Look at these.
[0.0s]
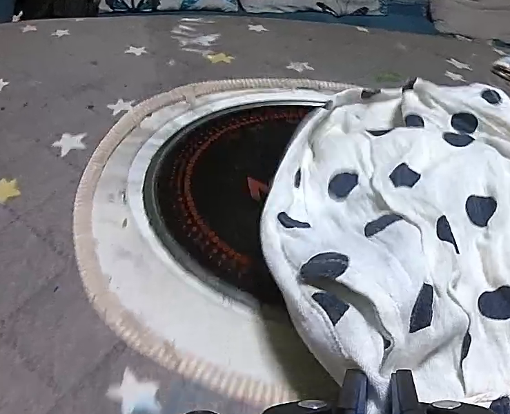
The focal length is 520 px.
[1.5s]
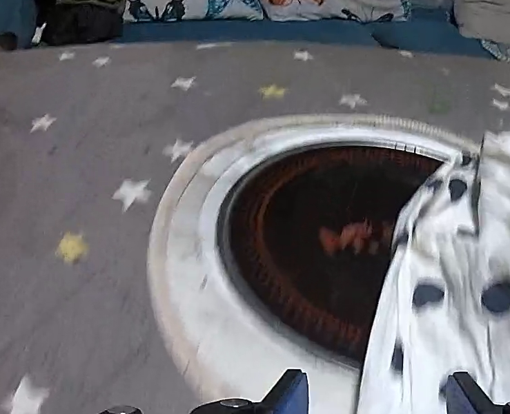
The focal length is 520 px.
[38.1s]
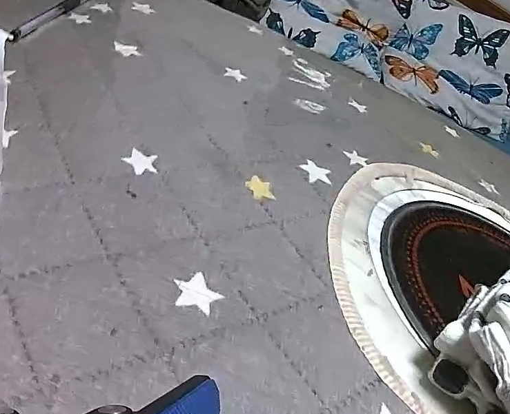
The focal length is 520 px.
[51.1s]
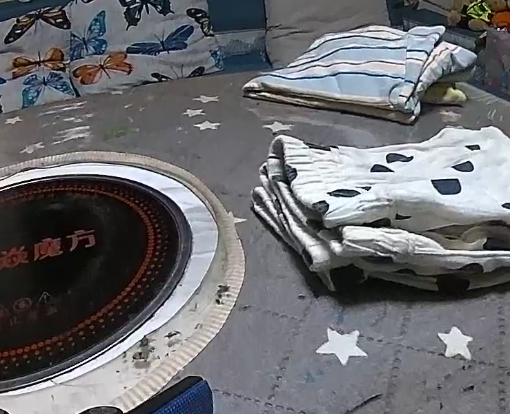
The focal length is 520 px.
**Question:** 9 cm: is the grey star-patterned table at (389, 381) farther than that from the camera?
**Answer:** yep

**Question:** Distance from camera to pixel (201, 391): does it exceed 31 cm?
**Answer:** nope

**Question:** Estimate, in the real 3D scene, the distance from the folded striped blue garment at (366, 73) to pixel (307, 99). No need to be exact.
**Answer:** roughly 7 cm

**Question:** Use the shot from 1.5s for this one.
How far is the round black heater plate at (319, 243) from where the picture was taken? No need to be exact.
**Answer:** roughly 30 cm

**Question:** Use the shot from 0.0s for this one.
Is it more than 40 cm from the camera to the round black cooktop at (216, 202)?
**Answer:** nope

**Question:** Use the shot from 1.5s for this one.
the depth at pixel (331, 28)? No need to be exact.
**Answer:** roughly 172 cm

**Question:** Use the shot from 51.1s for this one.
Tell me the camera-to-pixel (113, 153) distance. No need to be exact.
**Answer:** roughly 47 cm

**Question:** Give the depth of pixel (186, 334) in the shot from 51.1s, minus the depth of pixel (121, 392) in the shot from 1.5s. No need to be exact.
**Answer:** 5 cm

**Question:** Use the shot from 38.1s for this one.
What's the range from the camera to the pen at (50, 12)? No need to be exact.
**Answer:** roughly 40 cm

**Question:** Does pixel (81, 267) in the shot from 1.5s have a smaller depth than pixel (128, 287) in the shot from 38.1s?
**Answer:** nope

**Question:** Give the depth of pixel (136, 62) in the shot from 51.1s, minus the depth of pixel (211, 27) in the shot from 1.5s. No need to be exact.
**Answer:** 26 cm

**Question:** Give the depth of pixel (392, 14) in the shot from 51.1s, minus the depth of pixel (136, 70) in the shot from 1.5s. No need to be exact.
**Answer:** 184 cm

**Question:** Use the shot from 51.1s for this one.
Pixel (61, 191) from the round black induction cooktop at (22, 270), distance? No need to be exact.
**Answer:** roughly 11 cm

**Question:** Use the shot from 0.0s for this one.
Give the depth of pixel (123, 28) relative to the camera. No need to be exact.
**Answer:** roughly 51 cm

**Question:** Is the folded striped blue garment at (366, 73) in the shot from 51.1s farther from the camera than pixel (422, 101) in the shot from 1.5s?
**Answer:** yep

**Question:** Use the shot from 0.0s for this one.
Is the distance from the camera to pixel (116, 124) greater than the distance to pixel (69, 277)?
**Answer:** yep

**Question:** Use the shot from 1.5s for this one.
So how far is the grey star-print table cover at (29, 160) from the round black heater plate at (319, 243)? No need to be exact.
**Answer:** roughly 22 cm

